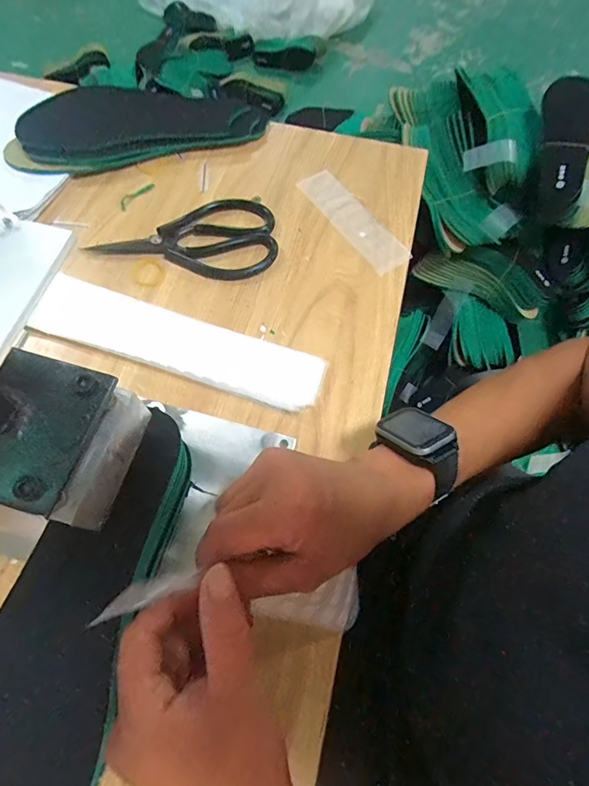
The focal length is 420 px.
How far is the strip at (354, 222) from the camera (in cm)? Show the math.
Edges: (312, 175), (398, 267)
Physical size ~ 13.7 cm
Size in pixels = sqrt((398 - 312)**2 + (267 - 175)**2) = 126 px
Depth = focal length * physical size / size in pixels = 420 * 13.7 / 126 = 45.7 cm
